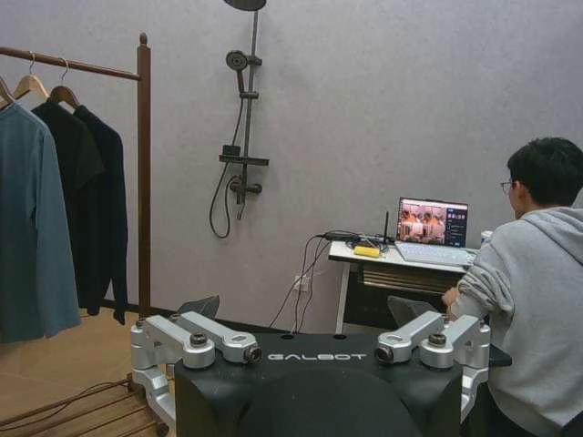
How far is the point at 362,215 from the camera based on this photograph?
79.81 inches

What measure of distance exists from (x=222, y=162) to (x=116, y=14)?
108.4cm

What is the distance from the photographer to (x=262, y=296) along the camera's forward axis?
2.22 m

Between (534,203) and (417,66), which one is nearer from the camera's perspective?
(534,203)

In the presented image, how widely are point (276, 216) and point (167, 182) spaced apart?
721 millimetres

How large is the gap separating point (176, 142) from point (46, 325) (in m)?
1.38

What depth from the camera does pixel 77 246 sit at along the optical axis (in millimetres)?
1132

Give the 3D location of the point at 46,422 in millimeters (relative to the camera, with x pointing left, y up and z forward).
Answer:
(956, -805, 1400)

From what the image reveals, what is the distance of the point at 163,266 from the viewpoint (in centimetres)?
231.6

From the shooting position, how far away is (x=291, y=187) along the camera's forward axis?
2075 millimetres

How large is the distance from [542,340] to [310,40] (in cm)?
172.4

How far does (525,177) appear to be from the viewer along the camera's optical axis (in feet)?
3.37

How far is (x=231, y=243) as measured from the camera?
2201 mm

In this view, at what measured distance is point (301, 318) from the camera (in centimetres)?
217.6

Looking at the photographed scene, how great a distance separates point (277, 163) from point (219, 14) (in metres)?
0.90

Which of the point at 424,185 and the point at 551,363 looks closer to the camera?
the point at 551,363

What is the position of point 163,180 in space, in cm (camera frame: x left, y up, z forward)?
(77.0, 24.8, 221.6)

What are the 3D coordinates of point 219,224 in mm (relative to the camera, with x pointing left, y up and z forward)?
(418, -24, 2194)

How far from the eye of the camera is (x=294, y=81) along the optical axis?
1.97 metres

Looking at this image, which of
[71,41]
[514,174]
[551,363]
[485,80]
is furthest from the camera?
[71,41]

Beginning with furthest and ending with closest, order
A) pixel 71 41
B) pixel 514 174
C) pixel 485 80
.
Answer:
pixel 71 41, pixel 485 80, pixel 514 174

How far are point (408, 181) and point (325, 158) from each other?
47.2 cm
